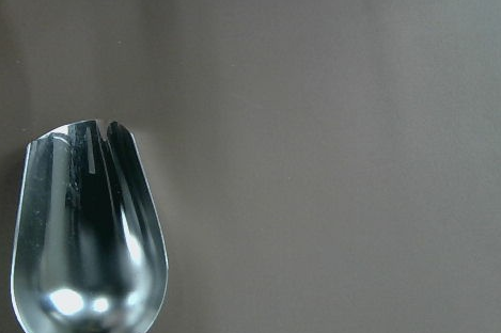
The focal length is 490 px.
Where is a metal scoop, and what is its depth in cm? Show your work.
Pixel: (89, 264)
Edge pixels: (13, 244), (166, 256)
Apparent size = √((166 − 13)² + (256 − 244)²) = 153 px
Physical size ≈ 9.5 cm
Distance = focal length × physical size / apparent size = 490 × 9.5 / 153 = 30.4 cm
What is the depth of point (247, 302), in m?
0.336
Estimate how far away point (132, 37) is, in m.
0.338
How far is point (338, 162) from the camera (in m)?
0.335
